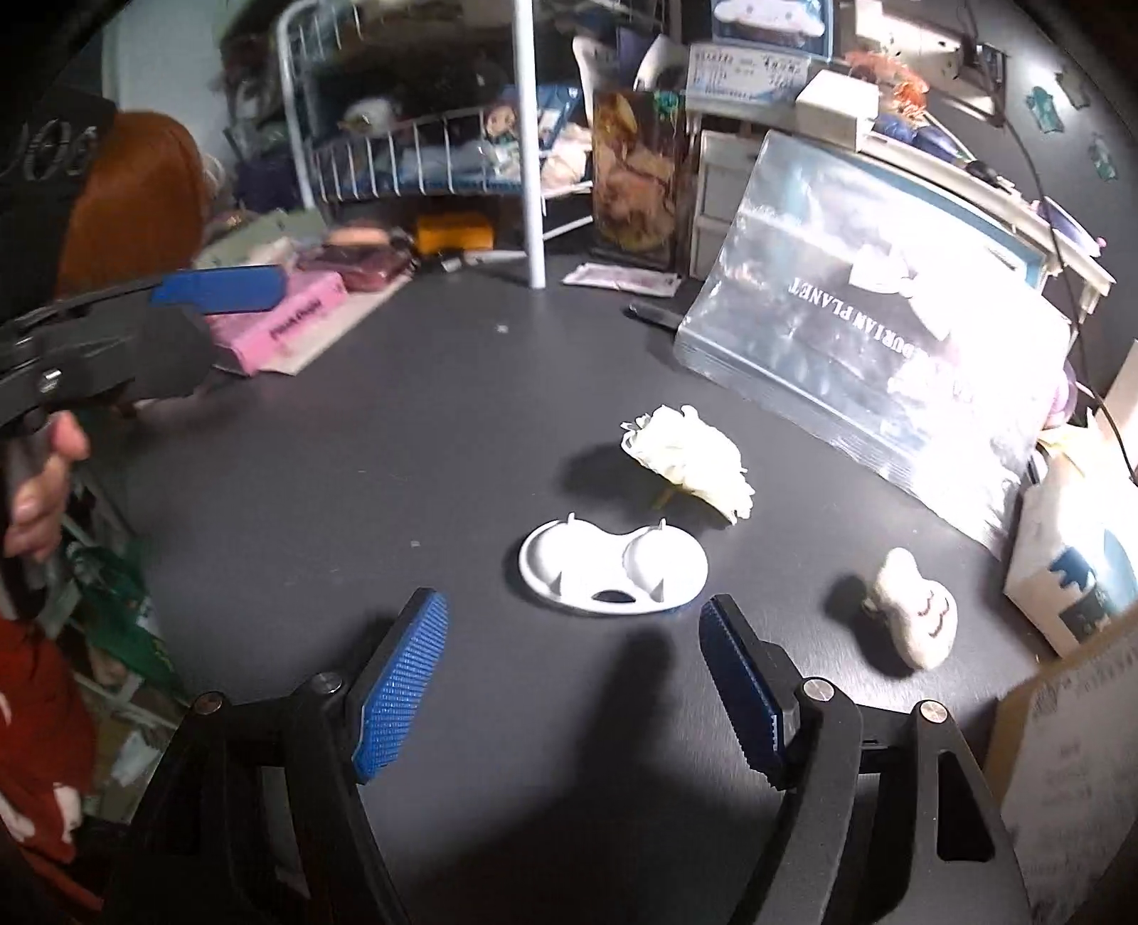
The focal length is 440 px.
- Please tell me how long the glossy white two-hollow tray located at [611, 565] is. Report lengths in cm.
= 6.4
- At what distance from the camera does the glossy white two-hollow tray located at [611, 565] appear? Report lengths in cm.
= 14.2
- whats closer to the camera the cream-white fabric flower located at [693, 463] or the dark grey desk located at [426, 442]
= cream-white fabric flower
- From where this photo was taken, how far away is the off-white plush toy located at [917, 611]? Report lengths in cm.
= 10.9
